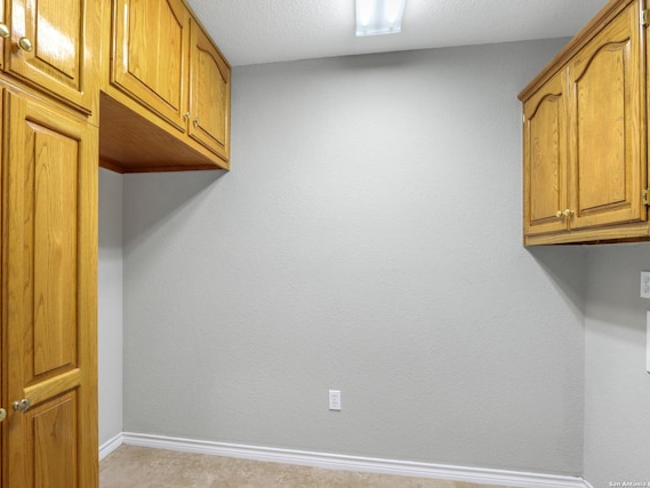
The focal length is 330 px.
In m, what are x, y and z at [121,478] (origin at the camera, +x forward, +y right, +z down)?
(1.94, -1.14, 1.32)

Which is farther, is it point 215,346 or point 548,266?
point 215,346

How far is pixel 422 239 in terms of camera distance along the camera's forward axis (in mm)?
1922

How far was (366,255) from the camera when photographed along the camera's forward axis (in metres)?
1.98

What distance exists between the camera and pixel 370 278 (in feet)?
6.48

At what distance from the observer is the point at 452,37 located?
5.90 ft

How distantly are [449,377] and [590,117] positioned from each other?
1.45 meters

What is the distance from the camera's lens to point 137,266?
88.8 inches

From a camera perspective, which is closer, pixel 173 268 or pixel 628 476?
pixel 628 476

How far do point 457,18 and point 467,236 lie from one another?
113 centimetres

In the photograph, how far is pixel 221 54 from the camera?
201cm

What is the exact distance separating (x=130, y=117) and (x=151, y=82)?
168mm

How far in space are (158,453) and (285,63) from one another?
2568 mm

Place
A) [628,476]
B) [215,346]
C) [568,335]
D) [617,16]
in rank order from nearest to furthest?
[617,16], [628,476], [568,335], [215,346]

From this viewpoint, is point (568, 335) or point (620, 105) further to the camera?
point (568, 335)

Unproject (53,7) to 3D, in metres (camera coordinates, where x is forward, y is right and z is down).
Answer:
(1.00, -0.78, -0.68)

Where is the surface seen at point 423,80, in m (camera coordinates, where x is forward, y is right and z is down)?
(1.92, 0.58, -0.95)

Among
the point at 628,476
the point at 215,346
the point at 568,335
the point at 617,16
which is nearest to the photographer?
the point at 617,16

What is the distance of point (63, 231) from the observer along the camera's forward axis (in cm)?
104

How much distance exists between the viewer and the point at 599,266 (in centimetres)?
167

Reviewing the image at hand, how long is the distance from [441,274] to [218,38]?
5.96 ft

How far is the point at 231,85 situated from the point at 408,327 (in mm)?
1850

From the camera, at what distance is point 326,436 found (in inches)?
79.4
